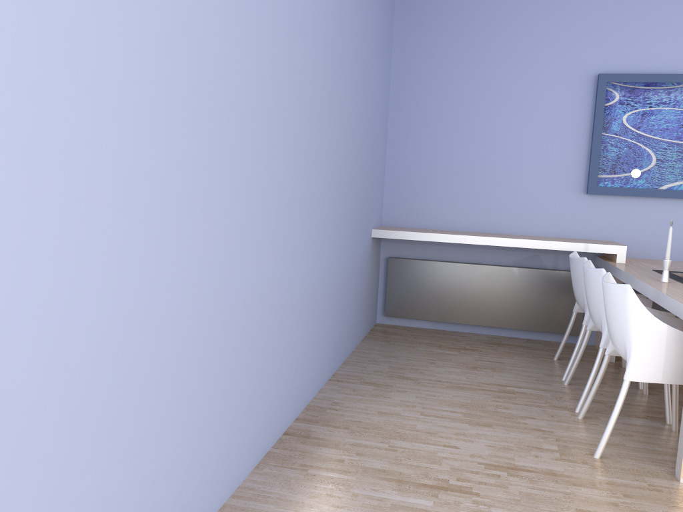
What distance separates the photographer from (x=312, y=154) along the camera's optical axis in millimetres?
2870

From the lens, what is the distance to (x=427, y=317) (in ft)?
16.2

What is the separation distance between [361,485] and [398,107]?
3.36 meters

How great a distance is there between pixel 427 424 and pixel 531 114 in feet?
9.19

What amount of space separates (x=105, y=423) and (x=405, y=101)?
400 cm

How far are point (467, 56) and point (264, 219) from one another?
310cm

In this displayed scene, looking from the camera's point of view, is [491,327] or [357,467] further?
[491,327]

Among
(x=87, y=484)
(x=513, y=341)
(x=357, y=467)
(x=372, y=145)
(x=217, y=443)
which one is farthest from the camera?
(x=513, y=341)

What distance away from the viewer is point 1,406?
3.54 feet

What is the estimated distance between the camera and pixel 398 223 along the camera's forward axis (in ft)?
16.3

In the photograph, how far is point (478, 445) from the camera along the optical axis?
273 centimetres

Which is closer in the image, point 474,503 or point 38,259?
point 38,259

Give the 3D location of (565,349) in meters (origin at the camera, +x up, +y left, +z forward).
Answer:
(-0.72, -1.72, 4.54)

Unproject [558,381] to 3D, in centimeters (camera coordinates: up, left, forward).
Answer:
(-79, -137, 374)

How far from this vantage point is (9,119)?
105 centimetres

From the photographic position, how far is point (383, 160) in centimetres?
482

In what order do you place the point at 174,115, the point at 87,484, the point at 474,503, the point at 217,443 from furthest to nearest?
the point at 474,503 > the point at 217,443 > the point at 174,115 > the point at 87,484

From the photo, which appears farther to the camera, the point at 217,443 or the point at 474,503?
the point at 474,503

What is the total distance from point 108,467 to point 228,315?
2.33 ft

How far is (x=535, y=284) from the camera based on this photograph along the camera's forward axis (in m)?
4.69

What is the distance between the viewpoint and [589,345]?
472 centimetres

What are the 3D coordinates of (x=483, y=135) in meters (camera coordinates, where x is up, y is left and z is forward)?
(0.97, -1.14, 4.75)

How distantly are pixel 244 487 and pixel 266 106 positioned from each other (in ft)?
4.76
